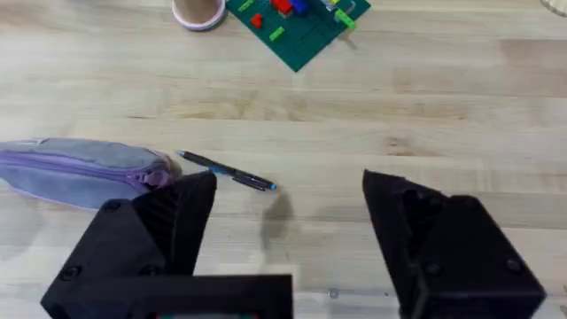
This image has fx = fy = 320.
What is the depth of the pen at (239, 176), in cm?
44.1
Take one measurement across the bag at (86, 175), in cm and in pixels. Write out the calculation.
Actual size ~ 8.5 cm
Edges: (83, 206), (90, 140)
Size in pixels = sqrt((90 - 83)**2 + (206 - 140)**2) = 66 px
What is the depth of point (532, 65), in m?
0.469
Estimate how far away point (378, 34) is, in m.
0.485
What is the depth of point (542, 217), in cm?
42.1
